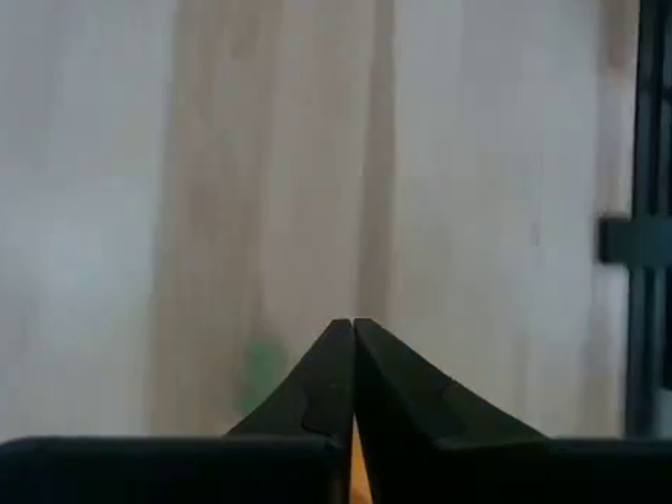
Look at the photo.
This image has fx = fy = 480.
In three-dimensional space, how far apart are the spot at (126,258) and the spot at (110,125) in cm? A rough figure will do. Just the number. 6
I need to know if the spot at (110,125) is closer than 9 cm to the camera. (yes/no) no
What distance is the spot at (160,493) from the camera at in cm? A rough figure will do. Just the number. 3
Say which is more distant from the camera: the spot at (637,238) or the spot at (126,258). spot at (637,238)
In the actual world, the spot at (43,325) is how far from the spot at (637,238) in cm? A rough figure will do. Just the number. 28
